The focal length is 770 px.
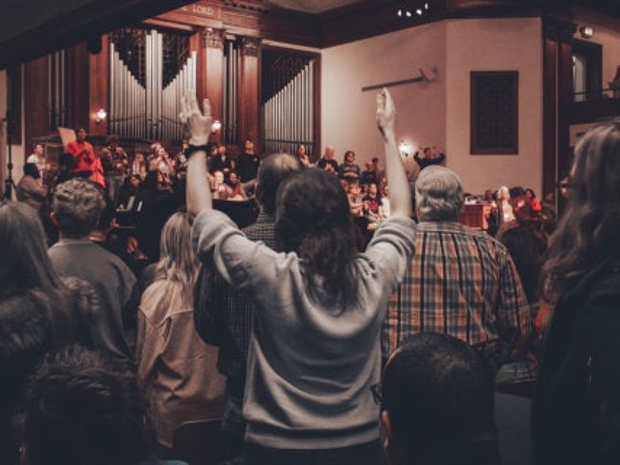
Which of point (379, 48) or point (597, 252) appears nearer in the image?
point (597, 252)

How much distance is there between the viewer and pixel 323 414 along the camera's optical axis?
5.82 feet

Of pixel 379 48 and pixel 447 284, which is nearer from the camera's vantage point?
pixel 447 284

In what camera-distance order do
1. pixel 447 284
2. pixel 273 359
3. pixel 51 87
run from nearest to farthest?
pixel 273 359, pixel 447 284, pixel 51 87

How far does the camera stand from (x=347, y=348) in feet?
5.84

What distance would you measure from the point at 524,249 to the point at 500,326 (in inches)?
72.7

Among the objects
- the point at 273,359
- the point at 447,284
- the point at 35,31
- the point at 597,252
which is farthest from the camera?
the point at 35,31

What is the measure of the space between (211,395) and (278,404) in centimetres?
120

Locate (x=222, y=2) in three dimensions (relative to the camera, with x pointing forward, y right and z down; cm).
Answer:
(1487, -168, -443)

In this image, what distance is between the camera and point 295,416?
5.72 feet

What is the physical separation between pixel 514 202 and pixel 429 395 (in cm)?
1098

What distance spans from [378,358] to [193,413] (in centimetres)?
118

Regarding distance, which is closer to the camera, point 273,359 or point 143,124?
point 273,359

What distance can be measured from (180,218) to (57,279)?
113 cm

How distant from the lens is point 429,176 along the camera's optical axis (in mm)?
2849

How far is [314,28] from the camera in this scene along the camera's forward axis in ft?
55.0

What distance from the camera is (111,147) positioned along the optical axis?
11.5 metres

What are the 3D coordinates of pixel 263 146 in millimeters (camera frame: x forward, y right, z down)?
(16088, -968, -1799)

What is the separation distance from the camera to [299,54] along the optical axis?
656 inches

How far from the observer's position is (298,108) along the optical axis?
16.7 meters

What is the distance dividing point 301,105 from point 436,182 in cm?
1419

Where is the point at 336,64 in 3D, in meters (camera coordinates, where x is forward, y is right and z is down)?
(16.82, 0.57, -3.65)

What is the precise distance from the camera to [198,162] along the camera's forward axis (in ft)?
6.06
